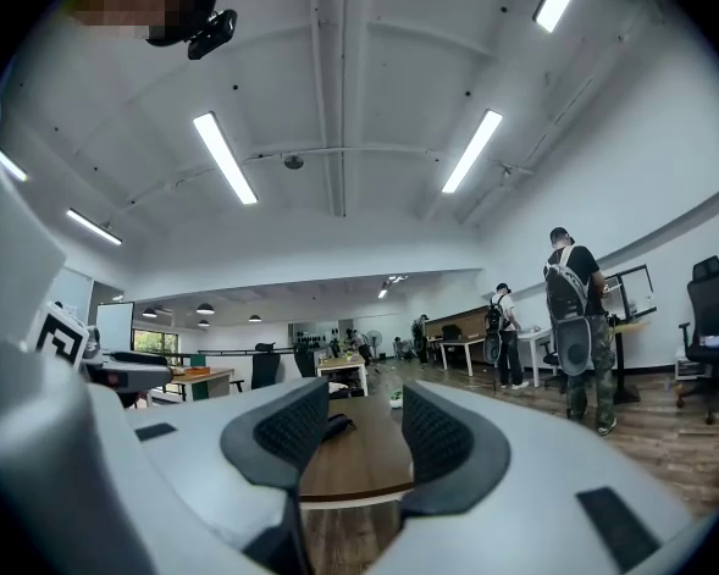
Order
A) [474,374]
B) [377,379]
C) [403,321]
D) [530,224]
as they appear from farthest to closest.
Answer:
[403,321] > [377,379] > [474,374] > [530,224]

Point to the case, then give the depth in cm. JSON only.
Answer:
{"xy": [335, 429], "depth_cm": 58.6}

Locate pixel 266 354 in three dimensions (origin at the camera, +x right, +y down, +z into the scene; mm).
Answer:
(-1389, 995, 2517)

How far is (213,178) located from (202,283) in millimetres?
1890

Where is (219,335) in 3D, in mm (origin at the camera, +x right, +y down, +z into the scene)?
(-4694, 1564, 5265)

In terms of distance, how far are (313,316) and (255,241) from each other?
9.819ft

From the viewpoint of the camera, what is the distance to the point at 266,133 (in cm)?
183.7

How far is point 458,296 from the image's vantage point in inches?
178.06

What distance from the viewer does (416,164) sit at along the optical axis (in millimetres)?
2398

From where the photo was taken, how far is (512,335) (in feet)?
7.380

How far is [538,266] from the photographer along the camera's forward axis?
213.6 cm

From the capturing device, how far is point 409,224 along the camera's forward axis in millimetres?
3389

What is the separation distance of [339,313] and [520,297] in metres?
4.619

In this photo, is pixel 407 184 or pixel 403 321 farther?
pixel 403 321

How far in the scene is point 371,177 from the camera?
105.15 inches

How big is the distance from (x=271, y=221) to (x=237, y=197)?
2.559ft

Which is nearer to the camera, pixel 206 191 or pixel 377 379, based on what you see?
pixel 206 191

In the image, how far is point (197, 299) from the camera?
475.8 centimetres
